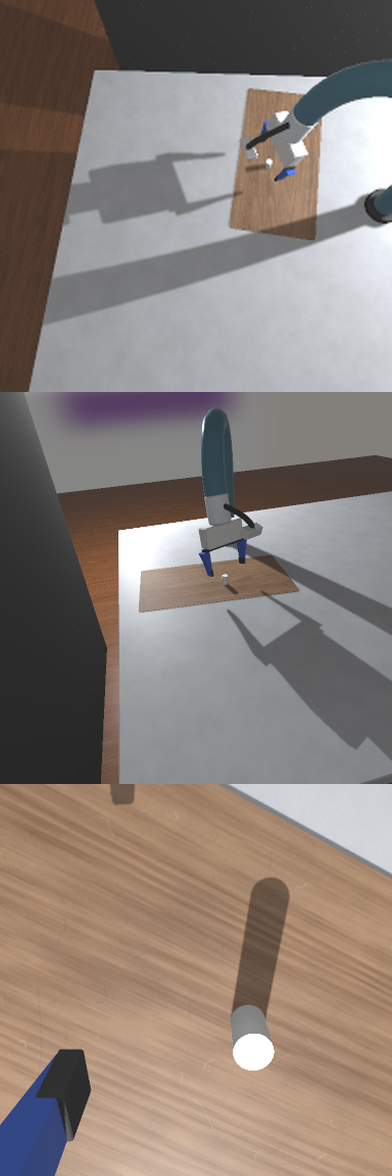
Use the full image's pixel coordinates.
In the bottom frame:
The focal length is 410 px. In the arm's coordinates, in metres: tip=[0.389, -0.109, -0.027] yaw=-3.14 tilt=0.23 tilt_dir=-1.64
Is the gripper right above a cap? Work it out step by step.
Cap: at (251, 1038)
Going straight down, the gripper lands at: (244, 1039)
Gap right in the image ≈ 0.002 m
Gap up in the image ≈ 0.000 m
Image right, in the arm's axes = (cos(yaw), sin(yaw)) = (cos(-3.14), sin(-3.14)) = (-1.000, -0.002)
Image up, in the arm's axes = (-sin(yaw), cos(yaw)) = (0.002, -1.000)
Move = gap right · image right + gap up · image up = 0.002 · (-1.000, -0.002) + 0.000 · (0.002, -1.000) = (-0.002, 0.000) m
Goal = tip + move = (0.389, -0.109) + (-0.002, 0.000) = (0.387, -0.109) m
Length of the move = √((-0.002)² + 0.000²) = 0.002 m
Lined up (within 0.02 m)? 0.002 < 0.02, so yes
